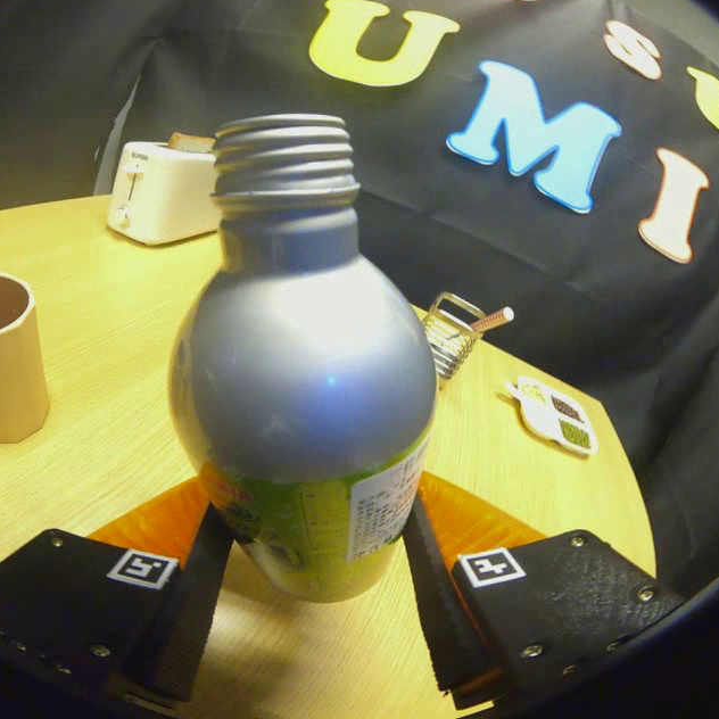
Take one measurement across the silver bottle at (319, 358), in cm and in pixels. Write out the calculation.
True span ≈ 5.7 cm
Endpoints: (180, 329), (435, 382)
Span in pixels = sqrt((435 - 180)^2 + (382 - 329)^2) = 260 px
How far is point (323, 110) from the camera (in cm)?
71.2
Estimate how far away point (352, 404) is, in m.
0.067
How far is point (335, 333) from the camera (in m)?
0.069
